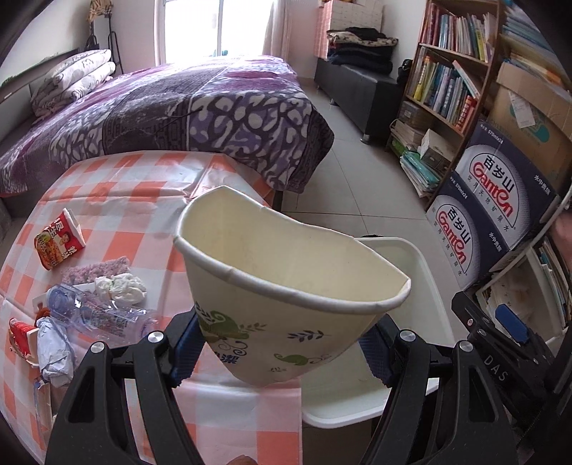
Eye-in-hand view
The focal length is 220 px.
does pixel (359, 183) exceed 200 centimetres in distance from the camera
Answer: no
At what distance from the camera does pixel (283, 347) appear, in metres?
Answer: Maybe 0.070 metres.
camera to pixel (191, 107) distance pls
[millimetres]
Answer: Depth: 403 millimetres.
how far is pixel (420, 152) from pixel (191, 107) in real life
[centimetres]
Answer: Around 88.1 centimetres, point to point.
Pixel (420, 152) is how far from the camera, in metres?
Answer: Close to 0.761 metres.
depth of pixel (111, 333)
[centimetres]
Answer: About 12.4 centimetres from the camera.
